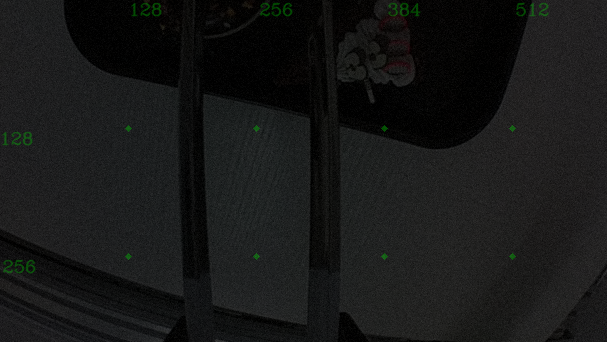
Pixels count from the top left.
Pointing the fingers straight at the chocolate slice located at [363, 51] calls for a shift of 4.3 cm to the right and 6.2 cm up.
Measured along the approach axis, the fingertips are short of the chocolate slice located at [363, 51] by 8.7 cm.
